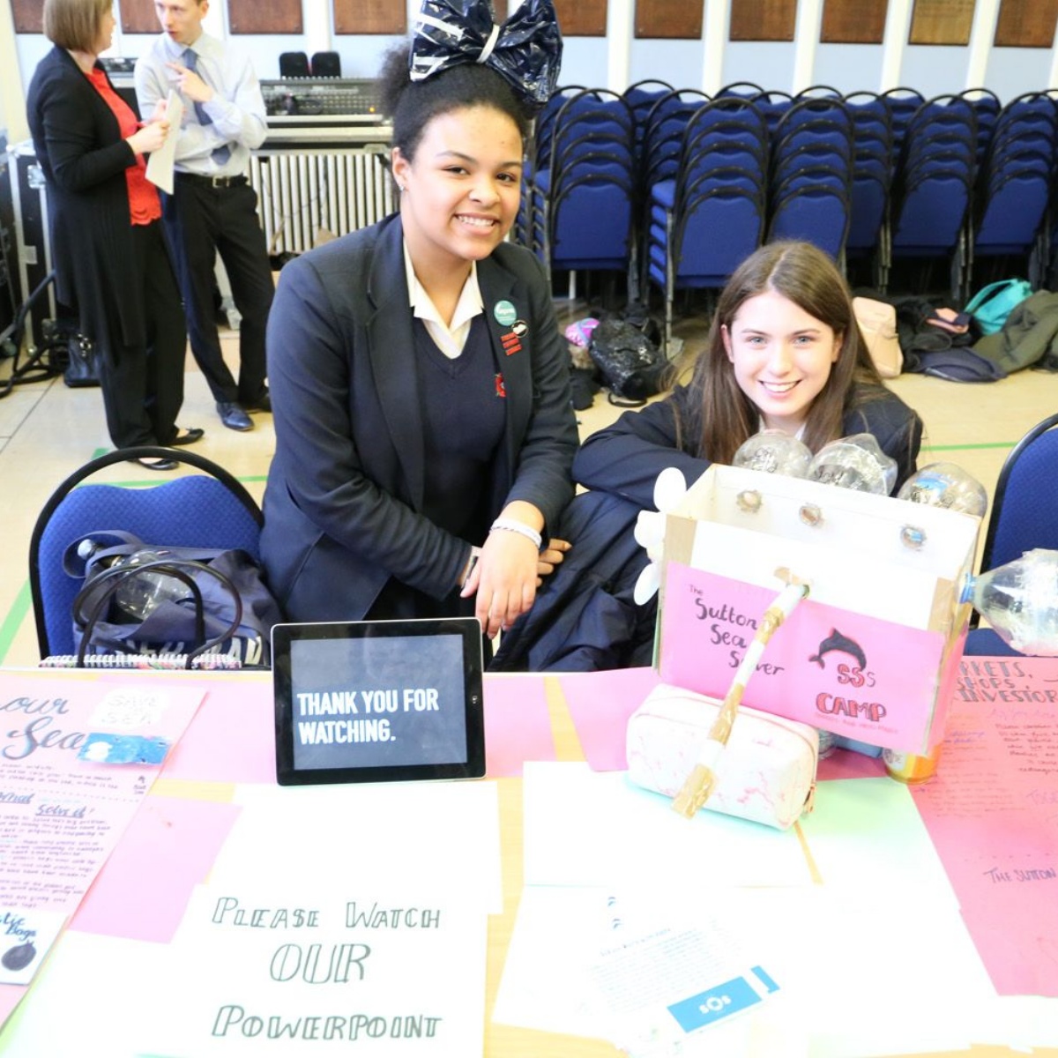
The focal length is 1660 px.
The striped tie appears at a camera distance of 5.0m.
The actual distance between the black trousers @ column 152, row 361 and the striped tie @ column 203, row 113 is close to 0.8m.
